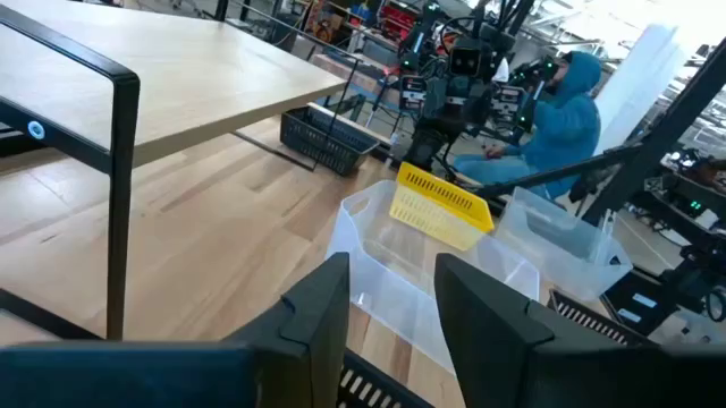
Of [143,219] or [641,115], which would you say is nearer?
[143,219]

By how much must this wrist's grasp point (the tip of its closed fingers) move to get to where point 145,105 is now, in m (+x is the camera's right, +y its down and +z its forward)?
(-0.129, -0.074, 0.088)

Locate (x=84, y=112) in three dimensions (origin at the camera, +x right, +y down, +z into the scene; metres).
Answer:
(-0.131, -0.044, 0.170)

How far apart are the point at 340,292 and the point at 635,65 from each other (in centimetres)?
401.0

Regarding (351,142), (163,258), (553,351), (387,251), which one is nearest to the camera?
(553,351)

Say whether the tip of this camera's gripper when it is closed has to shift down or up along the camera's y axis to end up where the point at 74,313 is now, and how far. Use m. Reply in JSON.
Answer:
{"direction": "down", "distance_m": 0.051}

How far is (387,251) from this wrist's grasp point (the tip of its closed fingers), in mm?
356

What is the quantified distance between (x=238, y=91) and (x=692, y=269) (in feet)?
3.010

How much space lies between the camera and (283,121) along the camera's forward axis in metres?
0.607

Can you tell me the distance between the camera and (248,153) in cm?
54.0

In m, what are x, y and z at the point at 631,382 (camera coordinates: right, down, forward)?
(0.029, 0.019, 0.040)

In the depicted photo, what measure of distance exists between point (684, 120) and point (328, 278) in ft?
2.530

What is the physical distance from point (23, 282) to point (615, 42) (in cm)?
408.4

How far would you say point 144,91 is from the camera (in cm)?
21.5

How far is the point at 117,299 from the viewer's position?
7.89 inches

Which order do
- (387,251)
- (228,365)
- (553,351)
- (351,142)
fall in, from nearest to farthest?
(228,365) → (553,351) → (387,251) → (351,142)

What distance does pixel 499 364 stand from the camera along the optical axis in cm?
6.8

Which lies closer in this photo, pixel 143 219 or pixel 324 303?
pixel 324 303

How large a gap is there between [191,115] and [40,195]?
0.681 feet

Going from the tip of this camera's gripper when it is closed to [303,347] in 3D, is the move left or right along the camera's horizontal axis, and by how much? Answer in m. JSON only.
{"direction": "left", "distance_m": 0.020}

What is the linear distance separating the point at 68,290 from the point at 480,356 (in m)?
0.290

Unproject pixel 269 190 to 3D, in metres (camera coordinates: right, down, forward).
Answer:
(-0.124, -0.021, 0.475)

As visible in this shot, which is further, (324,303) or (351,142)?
(351,142)

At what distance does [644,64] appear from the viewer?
3084 mm

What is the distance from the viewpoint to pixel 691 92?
592 millimetres

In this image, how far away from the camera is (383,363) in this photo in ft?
1.017

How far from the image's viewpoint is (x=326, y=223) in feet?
1.517
